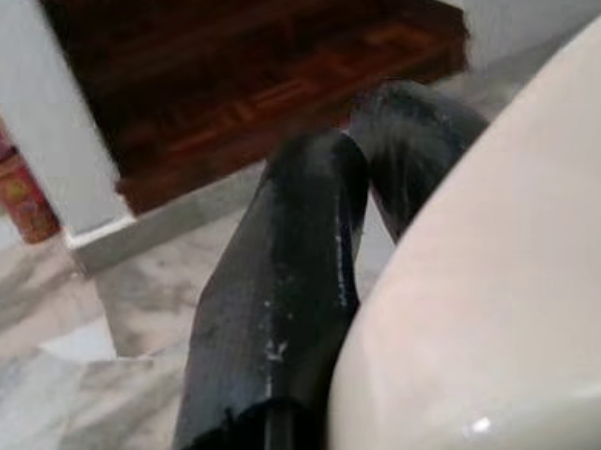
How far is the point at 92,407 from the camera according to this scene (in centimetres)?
106.0

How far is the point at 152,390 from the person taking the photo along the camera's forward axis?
1.058 meters

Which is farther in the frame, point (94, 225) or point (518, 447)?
point (94, 225)

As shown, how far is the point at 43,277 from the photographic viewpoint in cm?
137.1

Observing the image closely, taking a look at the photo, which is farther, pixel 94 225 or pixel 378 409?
pixel 94 225

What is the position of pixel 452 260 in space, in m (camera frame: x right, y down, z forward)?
(0.020, 0.005, 0.082)

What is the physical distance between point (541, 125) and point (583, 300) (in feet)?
0.069

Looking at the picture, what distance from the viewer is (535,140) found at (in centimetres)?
7.4

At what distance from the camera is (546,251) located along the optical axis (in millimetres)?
73

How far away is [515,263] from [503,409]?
0.69 inches

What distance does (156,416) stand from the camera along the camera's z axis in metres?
1.016

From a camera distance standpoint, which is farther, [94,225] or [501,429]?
[94,225]

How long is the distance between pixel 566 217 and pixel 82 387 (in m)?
1.135

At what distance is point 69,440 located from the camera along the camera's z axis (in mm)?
1020

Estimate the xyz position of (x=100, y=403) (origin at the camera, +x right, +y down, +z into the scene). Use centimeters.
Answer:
(-32.9, 29.2, 106.2)

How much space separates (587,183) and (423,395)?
3.2 cm

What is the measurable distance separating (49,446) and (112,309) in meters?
0.285

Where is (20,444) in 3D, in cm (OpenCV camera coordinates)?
(-44.8, 35.0, 103.8)

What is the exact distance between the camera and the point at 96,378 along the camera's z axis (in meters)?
1.108

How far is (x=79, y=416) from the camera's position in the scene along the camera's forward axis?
1.053 metres
